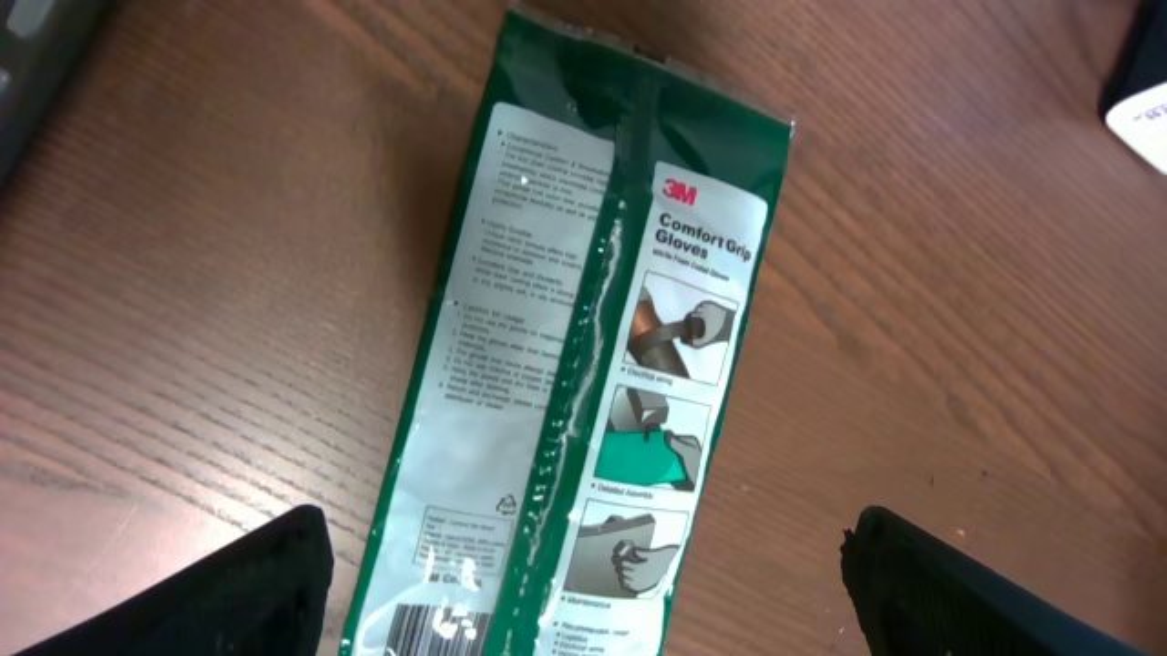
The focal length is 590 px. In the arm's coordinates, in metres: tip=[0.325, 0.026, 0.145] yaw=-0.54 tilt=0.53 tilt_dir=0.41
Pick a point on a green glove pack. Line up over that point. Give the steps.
Green glove pack: pixel (626, 170)
Where the gripper would land: (467, 404)
Offset right in the picture ≈ 0.062 m
Offset up in the picture ≈ 0.094 m
Picture right, in the arm's axes = (cos(yaw), sin(yaw)) = (cos(-0.54), sin(-0.54)) = (0.858, -0.514)
Picture up, in the arm's axes = (-sin(yaw), cos(yaw)) = (0.514, 0.858)
Move = offset right * picture right + offset up * picture up = 0.062 * (0.858, -0.514) + 0.094 * (0.514, 0.858) = (0.102, 0.049) m
New position = tip + move = (0.325, 0.026) + (0.102, 0.049) = (0.427, 0.075) m
Distance to move = sqrt(0.102^2 + 0.049^2) = 0.113 m
Lined up before moving (within 0.02 m)? 0.113 >= 0.02, so no
